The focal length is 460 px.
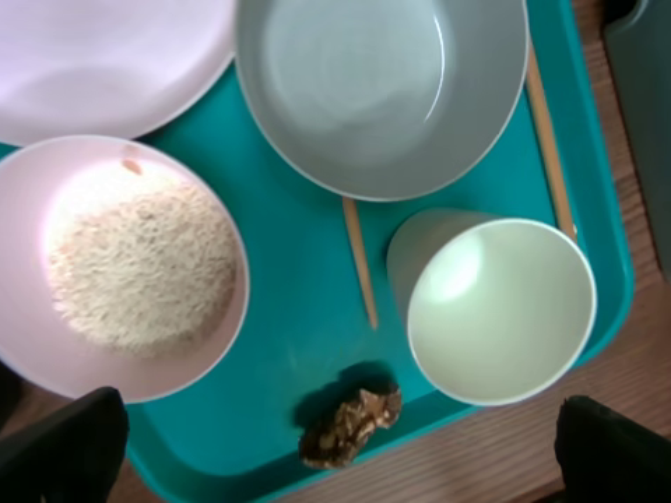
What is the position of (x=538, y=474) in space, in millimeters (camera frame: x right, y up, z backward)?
(139, -152, -305)

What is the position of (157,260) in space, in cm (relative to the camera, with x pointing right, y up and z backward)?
(-8.7, -0.4, -22.2)

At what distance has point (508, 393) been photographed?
0.184 m

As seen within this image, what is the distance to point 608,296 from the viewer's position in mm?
262

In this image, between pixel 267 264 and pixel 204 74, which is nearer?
pixel 204 74

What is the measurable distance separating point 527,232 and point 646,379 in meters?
0.194

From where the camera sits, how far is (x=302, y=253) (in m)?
0.246

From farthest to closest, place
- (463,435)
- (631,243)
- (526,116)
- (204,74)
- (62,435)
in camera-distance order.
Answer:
1. (463,435)
2. (631,243)
3. (526,116)
4. (204,74)
5. (62,435)

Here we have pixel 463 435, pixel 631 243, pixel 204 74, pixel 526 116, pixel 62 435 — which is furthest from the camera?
pixel 463 435

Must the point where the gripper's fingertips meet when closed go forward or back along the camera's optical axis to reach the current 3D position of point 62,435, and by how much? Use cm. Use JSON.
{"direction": "back", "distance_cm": 2.0}

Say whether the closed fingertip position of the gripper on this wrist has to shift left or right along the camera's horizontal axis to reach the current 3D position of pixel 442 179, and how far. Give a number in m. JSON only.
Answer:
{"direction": "right", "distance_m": 0.045}

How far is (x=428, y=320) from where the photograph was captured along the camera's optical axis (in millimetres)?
242

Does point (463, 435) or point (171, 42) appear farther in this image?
point (463, 435)

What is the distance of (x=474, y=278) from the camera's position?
24.9 centimetres

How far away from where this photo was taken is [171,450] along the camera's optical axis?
0.886ft

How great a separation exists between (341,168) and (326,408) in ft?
0.480

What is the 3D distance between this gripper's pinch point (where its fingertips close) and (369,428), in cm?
17.7

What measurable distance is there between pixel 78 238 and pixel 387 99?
0.165 m

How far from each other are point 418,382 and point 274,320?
0.096m

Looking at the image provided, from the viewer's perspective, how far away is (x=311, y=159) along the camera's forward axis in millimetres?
198

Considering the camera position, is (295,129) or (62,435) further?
(295,129)

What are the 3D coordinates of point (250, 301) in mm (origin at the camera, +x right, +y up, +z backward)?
(-46, -27, -250)

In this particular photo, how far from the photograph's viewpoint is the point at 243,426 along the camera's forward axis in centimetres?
27.2

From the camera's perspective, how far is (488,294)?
0.235 meters

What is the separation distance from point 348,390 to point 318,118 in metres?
0.157

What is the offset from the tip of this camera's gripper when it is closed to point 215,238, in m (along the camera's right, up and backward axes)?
(-0.060, 0.041, -0.129)
